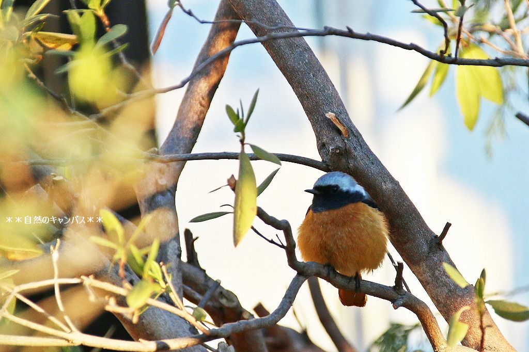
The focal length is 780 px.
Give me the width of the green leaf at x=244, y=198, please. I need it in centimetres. The green leaf at x=244, y=198: about 1.5cm.
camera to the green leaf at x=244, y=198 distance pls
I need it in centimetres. I'd say 55.4cm.
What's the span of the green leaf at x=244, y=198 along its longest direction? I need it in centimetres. About 7.0cm, I think.
